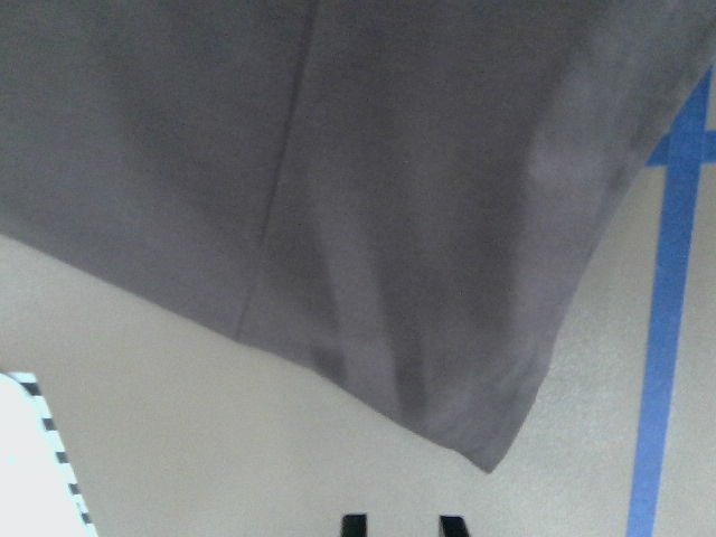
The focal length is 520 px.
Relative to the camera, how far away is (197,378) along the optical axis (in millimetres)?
253

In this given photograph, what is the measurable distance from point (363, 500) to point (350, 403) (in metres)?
0.059

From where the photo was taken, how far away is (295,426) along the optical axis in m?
0.255

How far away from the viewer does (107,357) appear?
0.255 m

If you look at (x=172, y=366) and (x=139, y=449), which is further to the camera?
(x=139, y=449)

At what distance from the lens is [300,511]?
0.904 ft

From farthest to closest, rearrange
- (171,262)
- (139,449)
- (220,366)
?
(139,449) > (220,366) > (171,262)

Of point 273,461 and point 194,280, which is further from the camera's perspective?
point 273,461

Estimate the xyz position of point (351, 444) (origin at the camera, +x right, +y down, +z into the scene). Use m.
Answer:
(-0.004, 0.087, 0.254)

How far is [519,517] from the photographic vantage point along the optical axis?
0.823ft

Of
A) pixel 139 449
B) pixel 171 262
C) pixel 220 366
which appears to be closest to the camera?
pixel 171 262

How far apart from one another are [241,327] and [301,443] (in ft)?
0.229

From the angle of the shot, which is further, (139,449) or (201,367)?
(139,449)

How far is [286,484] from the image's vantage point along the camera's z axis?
269mm

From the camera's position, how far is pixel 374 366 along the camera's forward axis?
0.749 ft

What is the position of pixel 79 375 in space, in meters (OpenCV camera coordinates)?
(-0.142, 0.055, 0.262)

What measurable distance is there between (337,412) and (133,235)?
12.3 cm

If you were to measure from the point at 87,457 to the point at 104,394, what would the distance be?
0.160 ft

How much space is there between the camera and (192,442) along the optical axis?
0.267 metres

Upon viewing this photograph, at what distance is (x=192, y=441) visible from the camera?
0.876 ft

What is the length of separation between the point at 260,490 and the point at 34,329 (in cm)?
14.1

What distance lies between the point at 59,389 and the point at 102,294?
0.065m

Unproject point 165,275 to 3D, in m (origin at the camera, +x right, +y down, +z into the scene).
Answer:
(-0.086, 0.004, 0.230)
